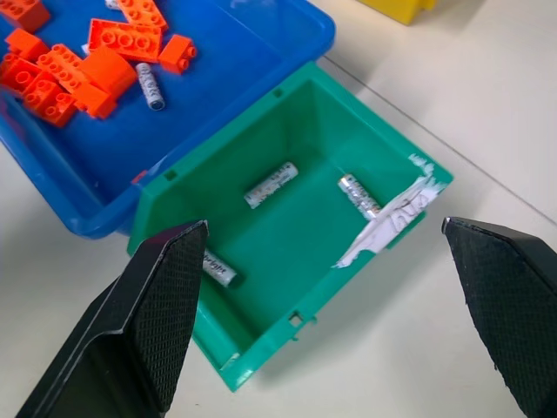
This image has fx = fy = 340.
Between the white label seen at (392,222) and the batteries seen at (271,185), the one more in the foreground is the white label.
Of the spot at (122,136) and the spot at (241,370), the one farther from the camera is the spot at (122,136).
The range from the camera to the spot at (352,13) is 0.344 metres.
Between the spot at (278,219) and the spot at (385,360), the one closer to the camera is the spot at (385,360).
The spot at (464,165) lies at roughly 0.277 metres from the camera.
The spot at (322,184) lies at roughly 0.267 metres from the camera.
